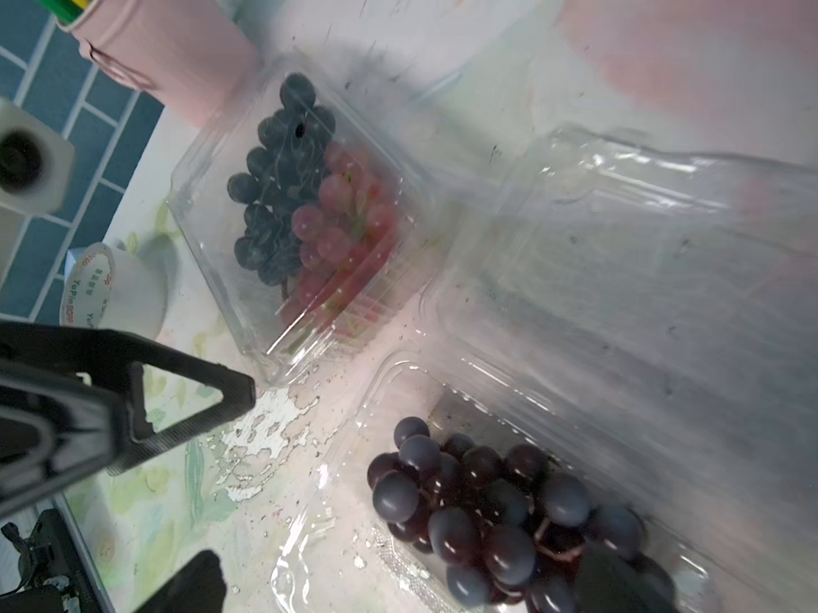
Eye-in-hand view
Input: What would it take, sideways and vertically, for the arm to point at the red-grape container seen at (305, 208)? (in inches) Return JSON. Positive means right and down.
Output: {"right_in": -1.9, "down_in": -2.3}
Input: If we only count the gripper's forward direction, how far is the red-grape container seen at (305, 208) from the fingertips? (in inches) Return JSON.
Output: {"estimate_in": 6.0}
